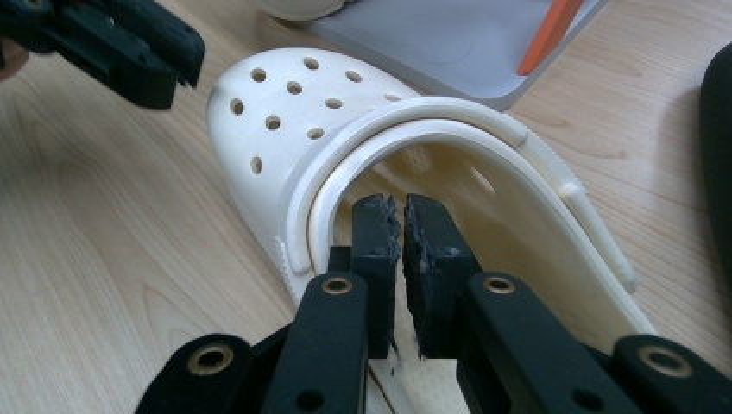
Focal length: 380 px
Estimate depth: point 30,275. Around 21.3 centimeters.
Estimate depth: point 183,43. Around 15.1 centimeters.
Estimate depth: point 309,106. Around 14.6 centimeters.
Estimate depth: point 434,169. Around 14.3 centimeters.
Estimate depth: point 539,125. Around 21.2 centimeters.
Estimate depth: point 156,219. Around 21.8 centimeters.
